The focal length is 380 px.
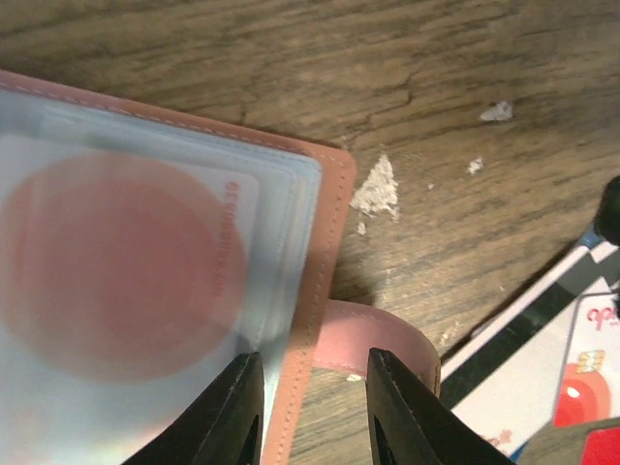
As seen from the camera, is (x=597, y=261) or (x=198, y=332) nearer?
(x=198, y=332)

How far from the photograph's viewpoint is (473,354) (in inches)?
4.99

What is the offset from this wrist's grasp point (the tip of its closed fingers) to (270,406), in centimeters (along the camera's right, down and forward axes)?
(-1.4, 1.6, 1.8)

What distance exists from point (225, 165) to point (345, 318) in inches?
2.08

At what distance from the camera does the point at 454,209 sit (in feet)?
0.373

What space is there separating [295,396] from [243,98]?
3.42 inches

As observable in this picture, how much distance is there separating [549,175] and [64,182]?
13.4cm

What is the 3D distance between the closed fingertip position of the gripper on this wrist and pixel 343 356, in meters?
0.015

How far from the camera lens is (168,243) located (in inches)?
3.43

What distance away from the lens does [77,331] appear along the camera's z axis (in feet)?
0.283

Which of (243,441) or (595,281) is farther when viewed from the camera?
(595,281)

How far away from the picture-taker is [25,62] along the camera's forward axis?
0.266 ft

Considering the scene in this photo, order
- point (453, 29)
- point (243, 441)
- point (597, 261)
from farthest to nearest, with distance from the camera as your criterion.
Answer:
point (597, 261) → point (453, 29) → point (243, 441)

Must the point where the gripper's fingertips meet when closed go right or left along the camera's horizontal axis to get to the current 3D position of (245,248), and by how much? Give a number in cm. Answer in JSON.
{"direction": "left", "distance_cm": 1.8}

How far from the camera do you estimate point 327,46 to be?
94mm

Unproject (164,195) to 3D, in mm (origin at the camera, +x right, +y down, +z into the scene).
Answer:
(-34, -9, 86)

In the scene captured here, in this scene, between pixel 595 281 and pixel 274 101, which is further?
pixel 595 281

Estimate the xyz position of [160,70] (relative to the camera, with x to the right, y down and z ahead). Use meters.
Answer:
(-0.036, -0.038, 0.087)

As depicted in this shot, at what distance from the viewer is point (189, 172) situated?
0.087 metres

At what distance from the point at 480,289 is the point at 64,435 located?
123 millimetres

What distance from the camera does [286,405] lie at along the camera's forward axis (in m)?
0.116

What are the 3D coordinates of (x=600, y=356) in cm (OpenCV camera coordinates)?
(10.7, 4.5, 14.0)

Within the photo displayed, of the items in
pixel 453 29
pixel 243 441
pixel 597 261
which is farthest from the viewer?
pixel 597 261

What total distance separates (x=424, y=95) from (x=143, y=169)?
0.244 feet

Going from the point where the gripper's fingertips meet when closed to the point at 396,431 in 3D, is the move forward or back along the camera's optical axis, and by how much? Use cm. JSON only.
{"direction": "back", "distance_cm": 2.3}

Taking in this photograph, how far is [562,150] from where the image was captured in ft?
0.385
